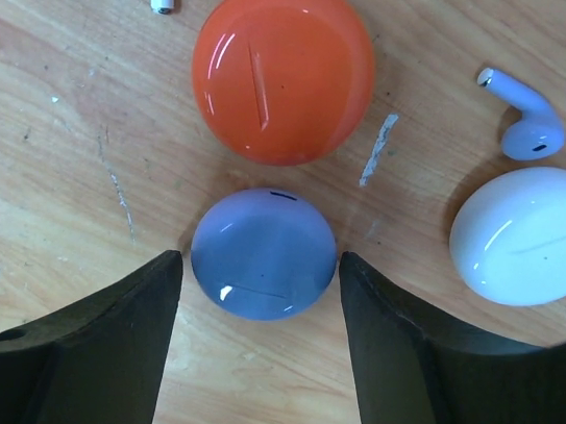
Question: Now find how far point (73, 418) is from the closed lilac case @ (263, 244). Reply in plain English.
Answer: roughly 0.069 metres

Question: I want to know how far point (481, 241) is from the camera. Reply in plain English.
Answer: About 0.130 metres.

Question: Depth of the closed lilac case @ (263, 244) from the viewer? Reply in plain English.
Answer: Approximately 0.128 metres.

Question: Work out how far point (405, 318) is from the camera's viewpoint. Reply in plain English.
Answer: I'd estimate 0.088 metres.

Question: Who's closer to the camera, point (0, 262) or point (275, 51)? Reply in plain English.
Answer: That's point (275, 51).

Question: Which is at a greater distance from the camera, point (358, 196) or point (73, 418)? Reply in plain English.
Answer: Probably point (358, 196).

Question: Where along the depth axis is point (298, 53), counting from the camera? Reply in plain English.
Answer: Its depth is about 0.100 metres.

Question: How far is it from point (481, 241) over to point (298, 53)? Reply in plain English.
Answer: 0.083 metres

